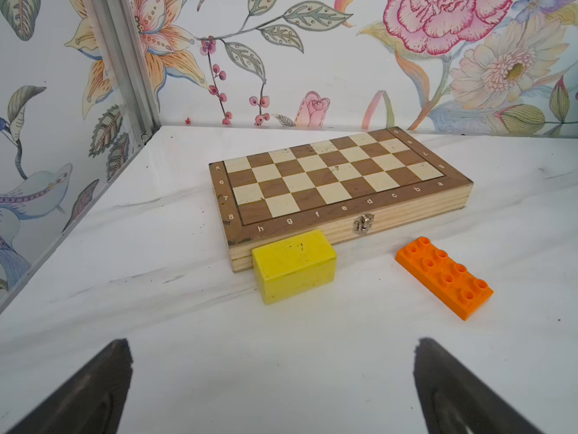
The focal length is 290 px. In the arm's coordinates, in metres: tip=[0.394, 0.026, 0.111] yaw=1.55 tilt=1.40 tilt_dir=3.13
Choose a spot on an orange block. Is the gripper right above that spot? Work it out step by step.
Orange block: pixel (447, 278)
Going straight down, the gripper lands: below the image
Error right in the image: about 0.131 m
Error up in the image: about 0.097 m
Image right, in the arm's axes = (cos(yaw), sin(yaw)) = (cos(1.55), sin(1.55)) = (0.021, 1.000)
Image up, in the arm's axes = (-sin(yaw), cos(yaw)) = (-1.000, 0.021)
Move = error right * image right + error up * image up = 0.131 * (0.021, 1.000) + 0.097 * (-1.000, 0.021) = (-0.094, 0.133) m
New position = tip + move = (0.394, 0.026) + (-0.094, 0.133) = (0.300, 0.159) m
Distance to move = sqrt((-0.094)^2 + 0.133^2) = 0.163 m
Lined up (within 0.02 m)? 0.163 >= 0.02, so no
